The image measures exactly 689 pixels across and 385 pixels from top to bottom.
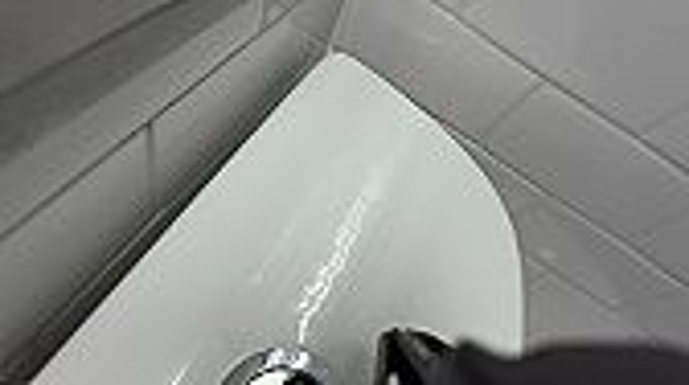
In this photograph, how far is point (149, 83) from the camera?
0.13 metres

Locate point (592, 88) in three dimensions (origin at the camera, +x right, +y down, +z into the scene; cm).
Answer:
(17.9, -8.1, 25.8)

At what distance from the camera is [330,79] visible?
25.9 cm

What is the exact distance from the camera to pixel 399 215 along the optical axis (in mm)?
226

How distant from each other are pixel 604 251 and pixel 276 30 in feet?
1.12

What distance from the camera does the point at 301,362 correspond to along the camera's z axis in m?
0.17

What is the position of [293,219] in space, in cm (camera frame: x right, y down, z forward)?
(-2.5, 0.9, 20.1)

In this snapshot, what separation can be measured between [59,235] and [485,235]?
0.739 ft

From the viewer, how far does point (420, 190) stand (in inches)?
9.49

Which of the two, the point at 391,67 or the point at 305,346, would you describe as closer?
the point at 305,346

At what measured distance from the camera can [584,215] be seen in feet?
1.06

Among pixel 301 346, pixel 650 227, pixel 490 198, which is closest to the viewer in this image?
pixel 301 346

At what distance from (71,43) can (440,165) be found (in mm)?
217

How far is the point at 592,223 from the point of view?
0.33m

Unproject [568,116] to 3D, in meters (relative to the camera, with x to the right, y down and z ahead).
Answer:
(0.174, -0.065, 0.278)

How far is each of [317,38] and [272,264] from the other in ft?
0.63

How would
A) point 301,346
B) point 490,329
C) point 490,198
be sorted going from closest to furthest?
point 301,346 → point 490,329 → point 490,198

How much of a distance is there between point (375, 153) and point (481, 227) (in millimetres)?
86

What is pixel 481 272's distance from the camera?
22.5 cm

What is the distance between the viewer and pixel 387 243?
214 mm

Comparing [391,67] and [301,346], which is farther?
[391,67]

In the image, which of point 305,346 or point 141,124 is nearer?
point 141,124

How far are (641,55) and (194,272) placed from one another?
0.975ft
